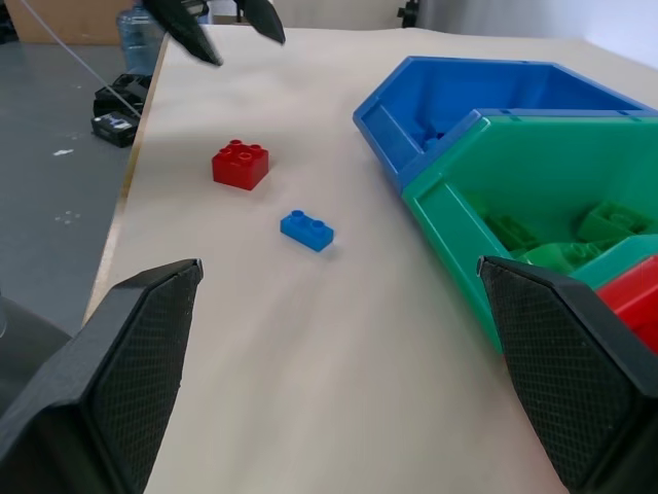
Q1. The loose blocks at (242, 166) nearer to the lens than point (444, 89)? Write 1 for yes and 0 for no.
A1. 1

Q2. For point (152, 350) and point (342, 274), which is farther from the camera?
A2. point (342, 274)

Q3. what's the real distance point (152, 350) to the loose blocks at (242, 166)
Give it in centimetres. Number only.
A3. 22.9

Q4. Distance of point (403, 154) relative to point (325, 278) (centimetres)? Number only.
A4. 10.4

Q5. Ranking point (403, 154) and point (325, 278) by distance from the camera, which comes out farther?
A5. point (403, 154)

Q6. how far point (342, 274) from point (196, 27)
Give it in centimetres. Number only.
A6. 22.2

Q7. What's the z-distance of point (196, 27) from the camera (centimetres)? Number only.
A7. 30.6

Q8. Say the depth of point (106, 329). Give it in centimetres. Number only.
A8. 6.3

